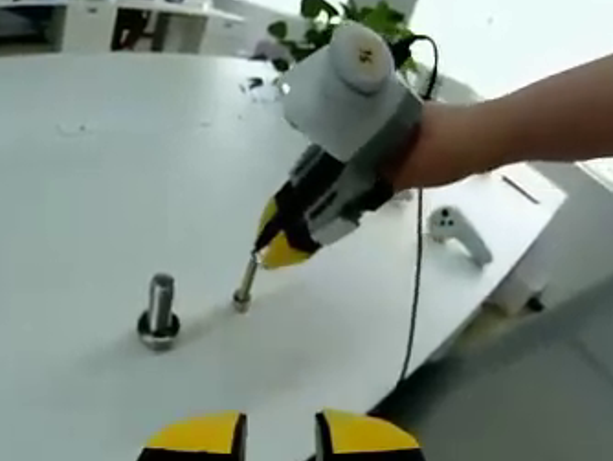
The thin stud at 245,283 — depth?
A) 110 millimetres
B) 200 millimetres
C) 60 millimetres
D) 364 millimetres
D) 364 millimetres
Based on this photo, what's the distance between the thick bolt at 160,305 and the potted plant at 386,21?
A) 1700 millimetres
B) 2859 millimetres
C) 1011 millimetres
D) 4809 millimetres
C) 1011 millimetres
Estimate the camera's range to the white controller at 456,228.
A) 338 millimetres
B) 631 millimetres
B) 631 millimetres
In this picture, how far from the camera is the thick bolt at 160,305?
A) 283 millimetres
B) 536 millimetres
A) 283 millimetres
Which is further into the scene, pixel 191,296 or the potted plant at 386,21?
A) pixel 191,296
B) the potted plant at 386,21
B) the potted plant at 386,21
How far does the camera sit from pixel 311,370?
A) 339 millimetres
B) 207 millimetres
C) 555 millimetres
A) 339 millimetres
How far back from the lens is pixel 44,324?
A) 29 millimetres
B) 61 millimetres
C) 272 millimetres
D) 129 millimetres
C) 272 millimetres
